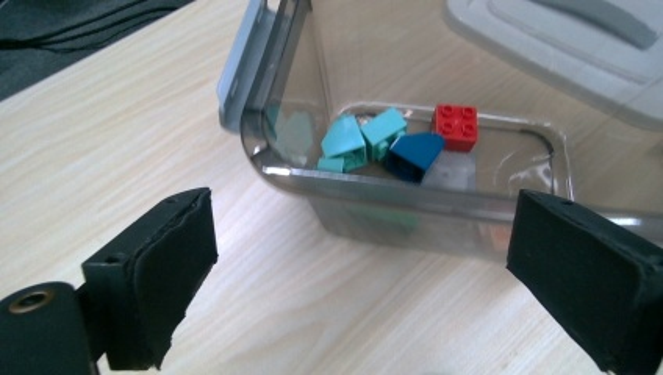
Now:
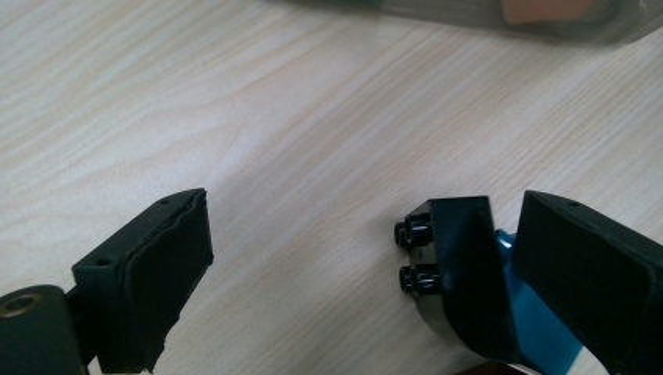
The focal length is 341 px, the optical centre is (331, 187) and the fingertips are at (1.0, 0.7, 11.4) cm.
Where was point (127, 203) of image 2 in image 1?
out of view
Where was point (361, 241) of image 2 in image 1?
out of view
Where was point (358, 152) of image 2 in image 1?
[397, 342]
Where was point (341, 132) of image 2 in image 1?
[386, 327]
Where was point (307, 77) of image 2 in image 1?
[363, 288]
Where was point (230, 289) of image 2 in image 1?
out of view
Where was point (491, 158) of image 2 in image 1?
[482, 346]
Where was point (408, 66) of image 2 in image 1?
[426, 279]
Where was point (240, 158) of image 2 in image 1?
[325, 346]
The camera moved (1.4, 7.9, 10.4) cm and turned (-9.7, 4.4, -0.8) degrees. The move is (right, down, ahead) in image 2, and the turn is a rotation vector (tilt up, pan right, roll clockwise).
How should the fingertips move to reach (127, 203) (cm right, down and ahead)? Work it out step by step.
Match in image 1: out of view, so can't triangulate
Depth by eye ~ 13.3 cm
Right of the camera = (x - centre x) * depth / focal length = (127 - 331) * 13.3 / 341 = -8.0 cm
Down from the camera = (y - centre y) * depth / focal length = (203 - 187) * 13.3 / 341 = 0.6 cm
Offset = (right, down, depth) - fingertips = (-8.0, 0.6, 13.3) - (1.0, 0.7, 11.4) = (-9.0, -0.1, 1.9) cm
Between the fingers? no
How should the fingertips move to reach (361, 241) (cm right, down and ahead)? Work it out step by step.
Match in image 1: out of view, so can't triangulate
Depth by eye ~ 13.2 cm
Right of the camera = (x - centre x) * depth / focal length = (361 - 331) * 13.2 / 341 = 1.2 cm
Down from the camera = (y - centre y) * depth / focal length = (241 - 187) * 13.2 / 341 = 2.1 cm
Offset = (right, down, depth) - fingertips = (1.2, 2.1, 13.2) - (1.0, 0.7, 11.4) = (0.2, 1.4, 1.8) cm
Between the fingers? no
